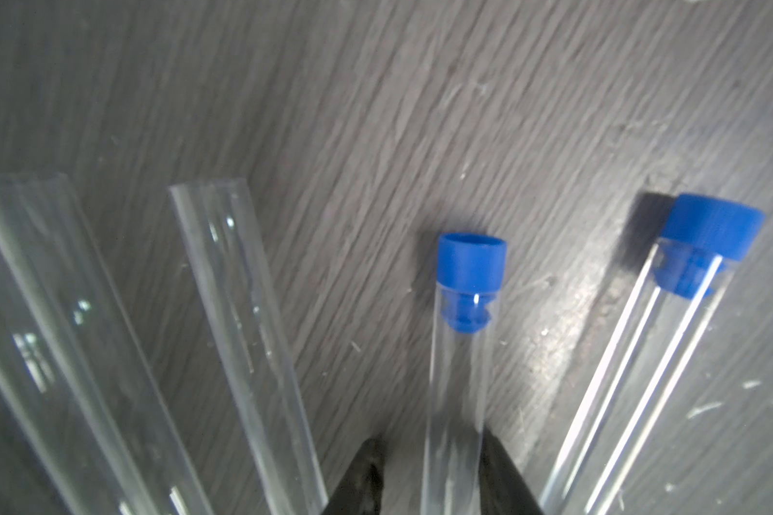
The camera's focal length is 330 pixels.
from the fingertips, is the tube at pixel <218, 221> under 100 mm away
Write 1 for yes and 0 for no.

1

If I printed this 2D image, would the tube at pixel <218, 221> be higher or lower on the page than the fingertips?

higher

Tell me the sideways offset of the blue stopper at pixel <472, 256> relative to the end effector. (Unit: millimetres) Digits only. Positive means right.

12

